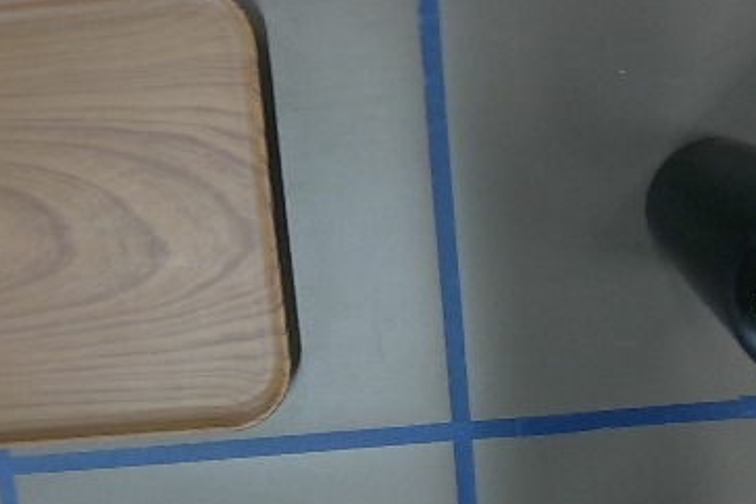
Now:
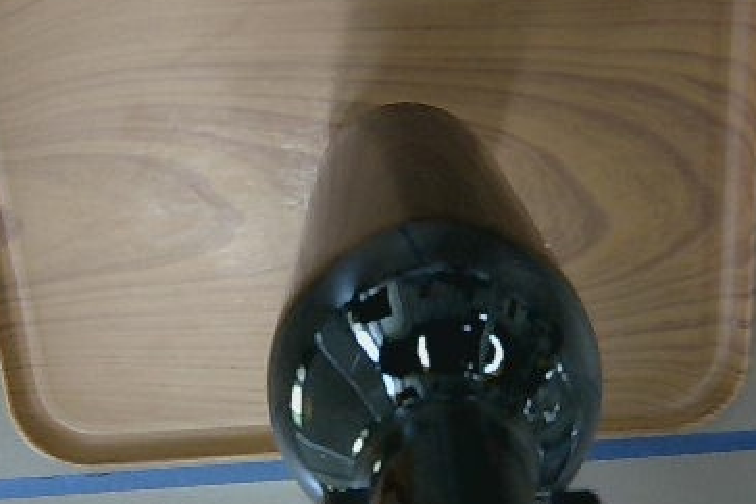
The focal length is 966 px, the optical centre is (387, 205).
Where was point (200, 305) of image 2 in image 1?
out of view
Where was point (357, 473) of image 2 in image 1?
moved
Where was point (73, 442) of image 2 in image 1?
out of view
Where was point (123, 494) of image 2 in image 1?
out of view
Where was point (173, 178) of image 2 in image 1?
out of view
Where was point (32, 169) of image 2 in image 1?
out of view
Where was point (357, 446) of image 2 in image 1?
out of view
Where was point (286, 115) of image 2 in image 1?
out of view
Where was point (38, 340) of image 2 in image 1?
out of view
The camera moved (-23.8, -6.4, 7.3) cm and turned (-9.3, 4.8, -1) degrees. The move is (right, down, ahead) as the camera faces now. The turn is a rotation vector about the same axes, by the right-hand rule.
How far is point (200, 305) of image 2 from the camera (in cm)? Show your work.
Match in image 1: out of view, so can't triangulate
Depth by eye ≈ 40.2 cm
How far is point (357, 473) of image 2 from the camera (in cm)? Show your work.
Match in image 1: it moved, so can't triangulate
Depth by eye ≈ 19.5 cm
